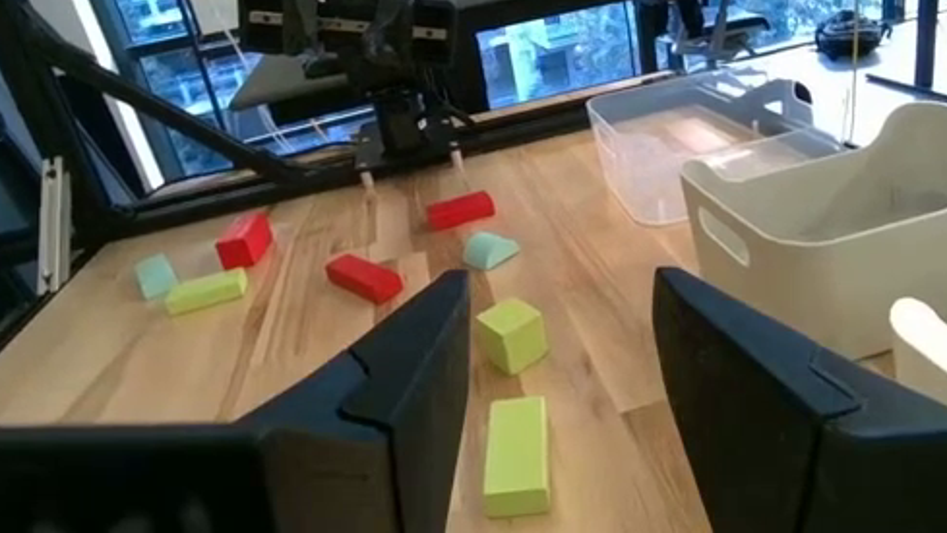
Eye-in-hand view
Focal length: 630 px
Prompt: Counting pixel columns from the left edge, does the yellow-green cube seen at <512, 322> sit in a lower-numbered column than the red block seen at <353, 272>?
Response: no

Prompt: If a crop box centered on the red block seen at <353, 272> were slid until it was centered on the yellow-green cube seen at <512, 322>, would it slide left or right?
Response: right

